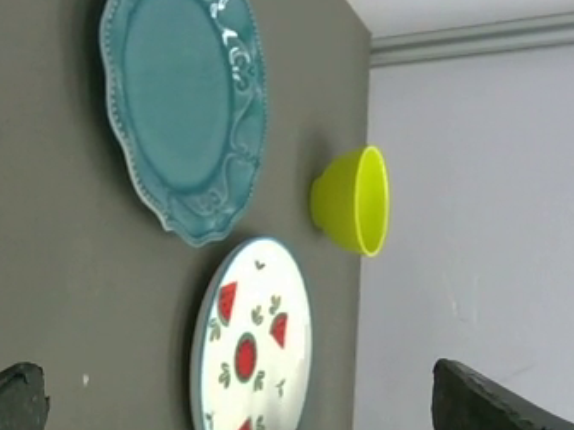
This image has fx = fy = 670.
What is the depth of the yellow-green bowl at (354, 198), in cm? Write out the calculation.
Real size ~ 9.5 cm
Opposite edges: (349, 152), (349, 249)
Size in the image = 249 - 152 = 97 px
Distance = focal length * real size / size in the image = 670 * 9.5 / 97 = 65.6 cm
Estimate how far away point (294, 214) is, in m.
0.646
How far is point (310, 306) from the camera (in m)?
0.694
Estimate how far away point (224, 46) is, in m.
0.492
